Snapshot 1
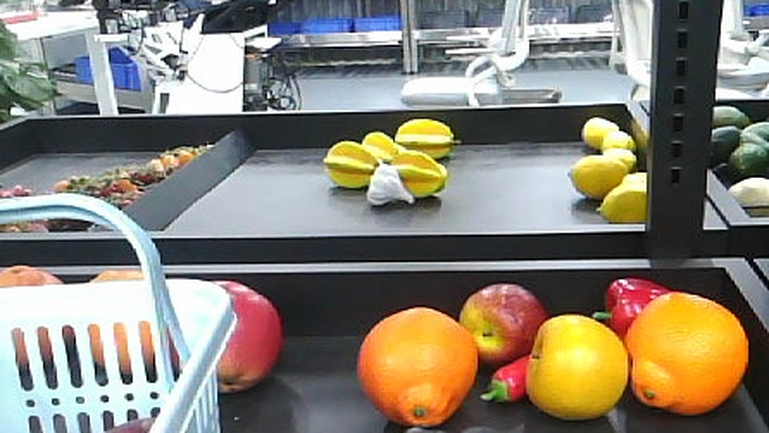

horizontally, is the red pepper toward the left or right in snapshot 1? right
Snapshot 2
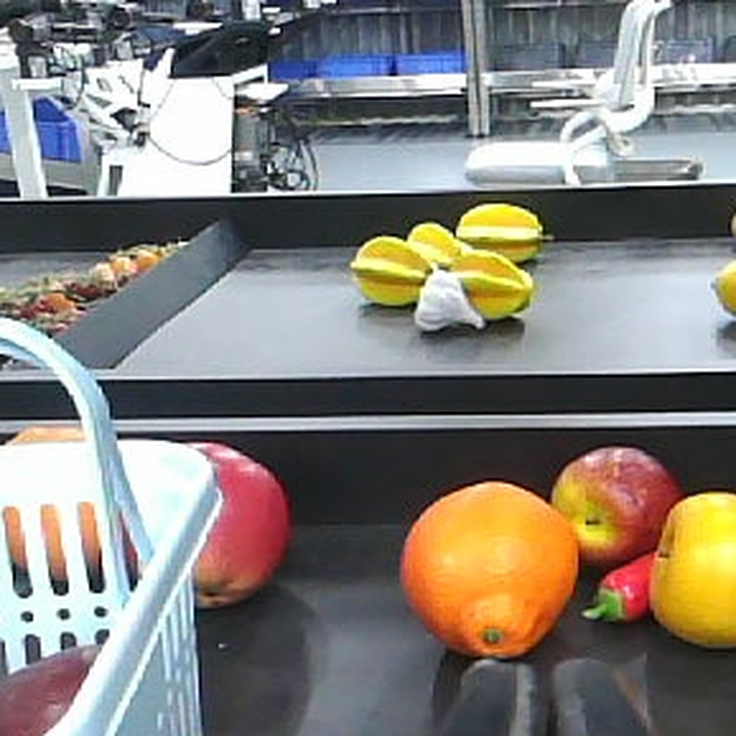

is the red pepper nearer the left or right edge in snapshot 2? right
